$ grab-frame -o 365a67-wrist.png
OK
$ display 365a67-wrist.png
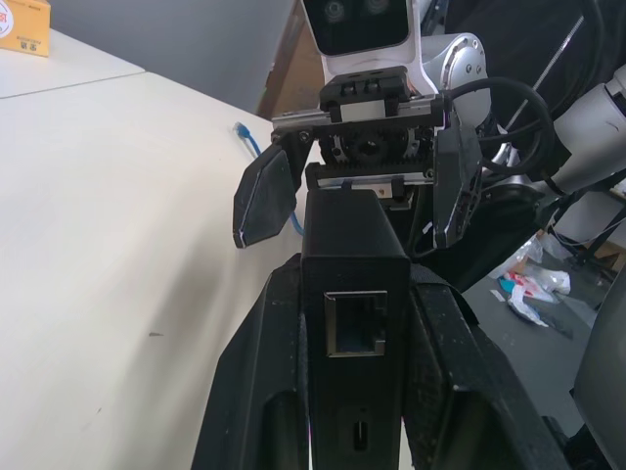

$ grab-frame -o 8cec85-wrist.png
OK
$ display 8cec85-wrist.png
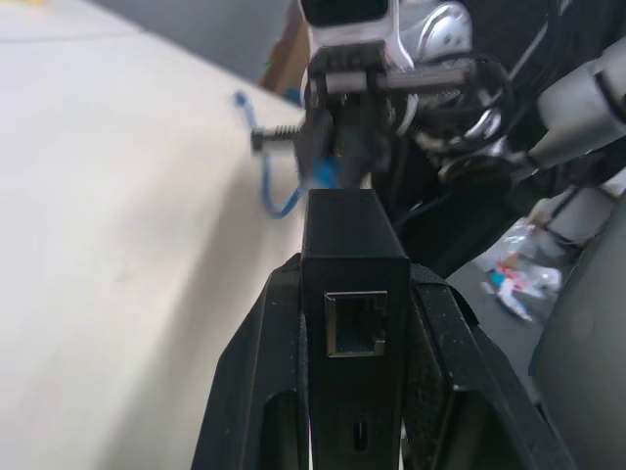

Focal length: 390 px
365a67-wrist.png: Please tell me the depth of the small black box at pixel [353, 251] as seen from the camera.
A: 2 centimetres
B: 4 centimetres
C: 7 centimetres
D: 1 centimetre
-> C
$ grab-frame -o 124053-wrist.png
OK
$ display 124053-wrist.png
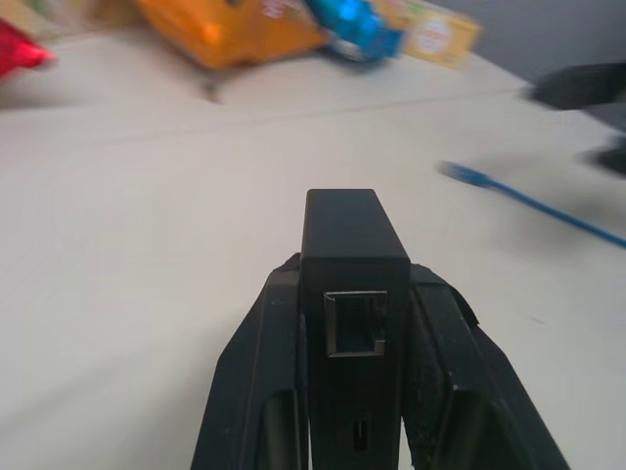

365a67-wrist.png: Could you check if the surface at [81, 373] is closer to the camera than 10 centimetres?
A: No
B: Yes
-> A
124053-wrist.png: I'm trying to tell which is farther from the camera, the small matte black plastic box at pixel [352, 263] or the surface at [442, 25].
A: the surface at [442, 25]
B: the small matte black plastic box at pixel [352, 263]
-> A
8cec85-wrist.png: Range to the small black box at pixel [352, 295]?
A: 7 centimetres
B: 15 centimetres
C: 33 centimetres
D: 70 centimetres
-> A
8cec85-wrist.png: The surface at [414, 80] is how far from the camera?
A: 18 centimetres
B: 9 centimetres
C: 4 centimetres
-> A
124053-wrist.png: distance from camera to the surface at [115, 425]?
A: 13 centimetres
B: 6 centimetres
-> A
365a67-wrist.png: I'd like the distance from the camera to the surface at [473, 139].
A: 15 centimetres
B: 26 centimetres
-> A
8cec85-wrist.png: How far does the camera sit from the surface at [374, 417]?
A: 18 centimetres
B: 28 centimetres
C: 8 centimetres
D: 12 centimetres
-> C
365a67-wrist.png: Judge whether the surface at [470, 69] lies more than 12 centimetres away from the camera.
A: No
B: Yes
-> B
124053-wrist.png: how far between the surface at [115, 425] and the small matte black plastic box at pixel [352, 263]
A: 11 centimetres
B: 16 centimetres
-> A
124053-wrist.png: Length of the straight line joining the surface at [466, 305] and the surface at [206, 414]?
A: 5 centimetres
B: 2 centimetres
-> A
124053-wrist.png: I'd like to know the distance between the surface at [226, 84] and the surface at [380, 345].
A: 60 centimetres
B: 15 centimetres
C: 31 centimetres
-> C
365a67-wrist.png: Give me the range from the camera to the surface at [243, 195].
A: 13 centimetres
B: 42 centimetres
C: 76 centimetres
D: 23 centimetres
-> A
